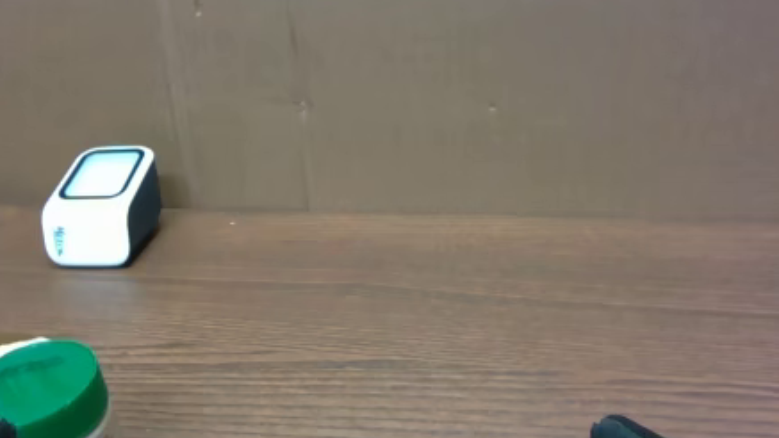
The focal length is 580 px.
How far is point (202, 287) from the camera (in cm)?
52.1
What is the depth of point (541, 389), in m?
0.37
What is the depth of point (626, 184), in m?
0.56
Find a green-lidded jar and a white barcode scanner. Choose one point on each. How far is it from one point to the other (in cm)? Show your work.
Green-lidded jar: pixel (41, 387), depth: about 27.5 cm
White barcode scanner: pixel (100, 209), depth: about 54.9 cm
Difference across the image: about 11.9 cm
Depth difference = 54.9 - 27.5 = 27.4 cm
Distance = sqrt(difference across the image^2 + depth difference^2) = sqrt(11.9^2 + 27.4^2) = 29.9 cm
